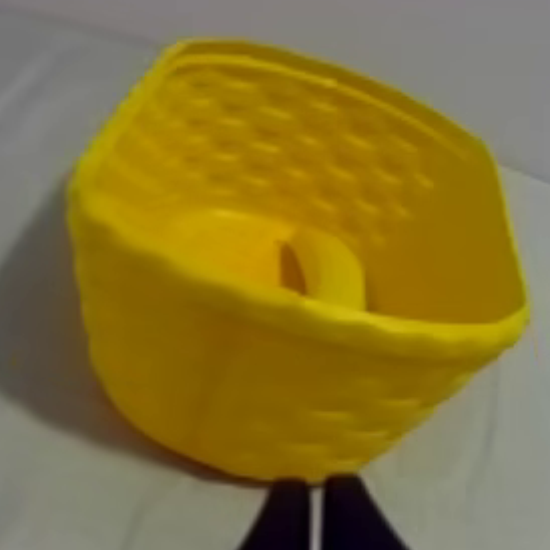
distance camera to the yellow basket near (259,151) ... 47.2 centimetres
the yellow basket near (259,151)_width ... 18.5 centimetres
